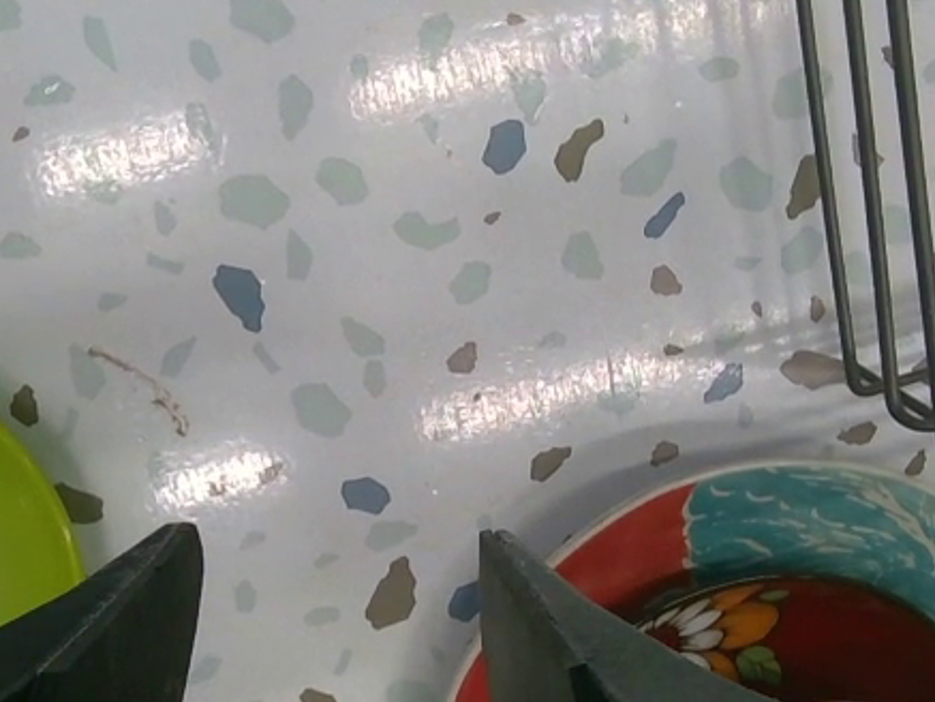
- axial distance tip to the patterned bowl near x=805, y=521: 0.066 m
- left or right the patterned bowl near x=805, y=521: right
